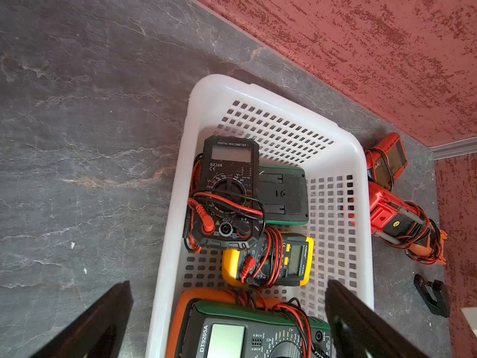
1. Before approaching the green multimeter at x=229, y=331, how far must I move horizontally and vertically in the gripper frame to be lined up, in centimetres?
0.3 cm to the right and 11.9 cm down
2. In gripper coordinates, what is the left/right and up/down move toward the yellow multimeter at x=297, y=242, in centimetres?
10.0 cm to the right and 11.8 cm down
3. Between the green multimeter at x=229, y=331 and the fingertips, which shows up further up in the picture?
The fingertips
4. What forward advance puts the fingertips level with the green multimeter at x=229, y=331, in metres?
About 0.046 m
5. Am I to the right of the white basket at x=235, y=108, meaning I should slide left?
No
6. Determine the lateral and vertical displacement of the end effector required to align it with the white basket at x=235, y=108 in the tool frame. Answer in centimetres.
1.0 cm to the right and 5.0 cm up
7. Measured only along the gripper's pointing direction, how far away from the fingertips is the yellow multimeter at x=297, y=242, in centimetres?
About 15.3 cm
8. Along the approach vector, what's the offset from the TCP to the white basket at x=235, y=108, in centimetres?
About 17.6 cm
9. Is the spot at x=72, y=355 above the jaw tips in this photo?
No
